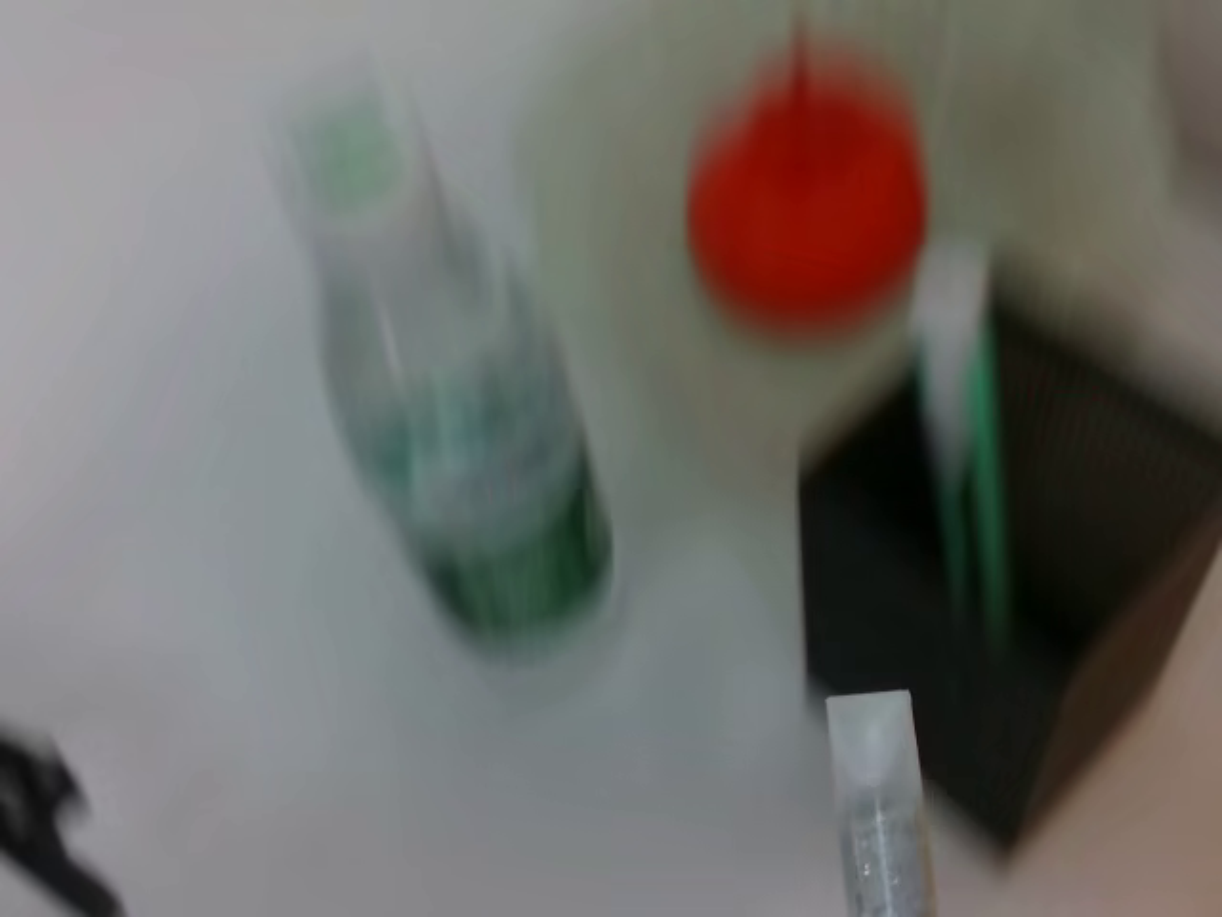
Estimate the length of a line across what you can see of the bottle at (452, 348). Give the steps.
Actual span ≈ 5.4 cm
Opposite edges: (328, 395), (543, 314)
Span in pixels = √((543 - 328)² + (395 - 314)²) = 230 px
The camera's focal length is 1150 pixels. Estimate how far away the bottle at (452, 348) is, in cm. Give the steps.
Distance = focal length × actual span / span in pixels = 1150 × 5.4 / 230 = 27.0 cm
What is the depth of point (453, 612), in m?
0.334
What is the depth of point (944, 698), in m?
0.277
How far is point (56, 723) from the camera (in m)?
0.378
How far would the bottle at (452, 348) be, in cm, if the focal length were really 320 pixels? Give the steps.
Distance = focal length × actual span / span in pixels = 320 × 5.4 / 230 = 7.5 cm
